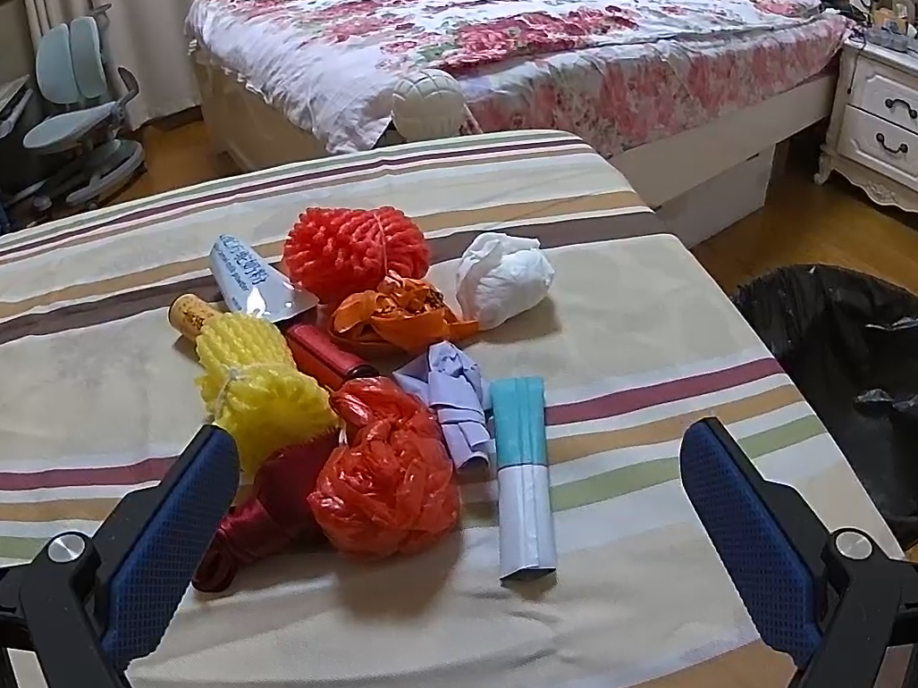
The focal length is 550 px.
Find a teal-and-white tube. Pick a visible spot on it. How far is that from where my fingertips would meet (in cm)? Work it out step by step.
Where the fingertips would meet: pixel (456, 422), depth ~ 13.1 cm
Teal-and-white tube: pixel (525, 474), depth ~ 19.9 cm
Forward = object depth - fingertip depth = 19.9 - 13.1 = 6.8 cm
Right of the fingertips ~ 2.6 cm
Down from the fingertips ~ 4.0 cm
Straight-line distance = sqrt(forward**2 + right**2 + down**2) = sqrt(6.8**2 + 2.6**2 + 4.0**2) = 8.3 cm
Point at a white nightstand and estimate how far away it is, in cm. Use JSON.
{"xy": [898, 126], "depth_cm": 129.7}
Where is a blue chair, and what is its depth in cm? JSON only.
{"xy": [80, 117], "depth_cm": 182.8}
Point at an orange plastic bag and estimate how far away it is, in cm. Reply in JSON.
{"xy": [384, 483], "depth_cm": 16.7}
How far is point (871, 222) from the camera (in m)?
1.447
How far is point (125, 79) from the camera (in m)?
1.946
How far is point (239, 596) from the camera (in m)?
0.168
